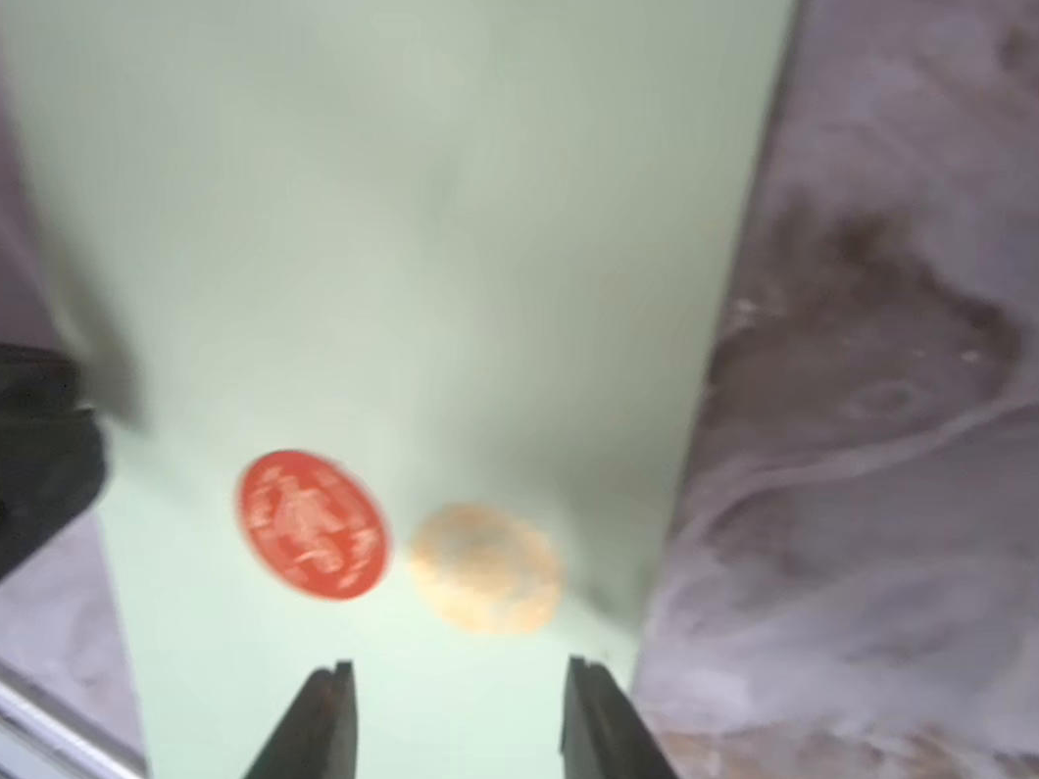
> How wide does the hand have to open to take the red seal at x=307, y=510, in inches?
1.2 in
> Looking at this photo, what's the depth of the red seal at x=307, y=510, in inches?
4.8 in
